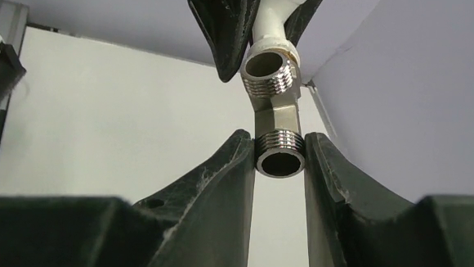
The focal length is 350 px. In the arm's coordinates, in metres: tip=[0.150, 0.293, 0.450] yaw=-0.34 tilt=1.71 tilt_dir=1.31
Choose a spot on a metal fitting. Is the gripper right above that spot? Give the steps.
Metal fitting: at (270, 73)
Where the gripper would land: (279, 137)
Offset right in the picture: about -0.009 m
Offset up in the picture: about 0.032 m
Picture right, in the arm's axes = (cos(yaw), sin(yaw)) = (cos(-0.34), sin(-0.34)) = (0.943, -0.333)
Picture up, in the arm's axes = (-sin(yaw), cos(yaw)) = (0.333, 0.943)
Move = offset right * picture right + offset up * picture up = -0.009 * (0.943, -0.333) + 0.032 * (0.333, 0.943) = (0.002, 0.033) m
Target = tip + move = (0.150, 0.293) + (0.002, 0.033) = (0.152, 0.326) m
Length of the move = sqrt(0.002^2 + 0.033^2) = 0.033 m
Lined up (within 0.02 m)? 0.033 >= 0.02, so no
